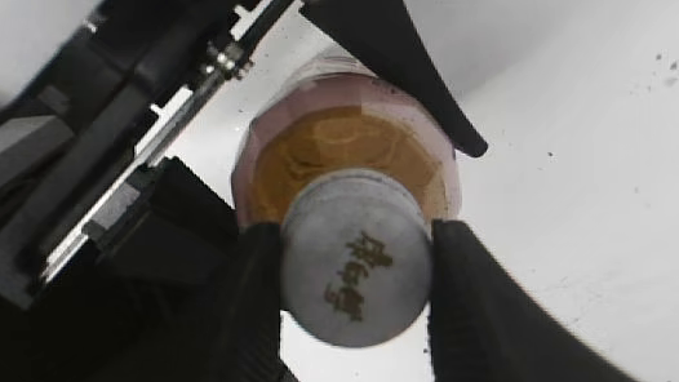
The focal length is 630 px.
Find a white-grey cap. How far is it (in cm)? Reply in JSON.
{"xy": [356, 262], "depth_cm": 11.2}
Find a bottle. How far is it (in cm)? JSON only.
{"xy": [365, 189], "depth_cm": 11.4}
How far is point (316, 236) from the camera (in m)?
0.111
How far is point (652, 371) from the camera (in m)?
0.356
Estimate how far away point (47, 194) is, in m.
0.165
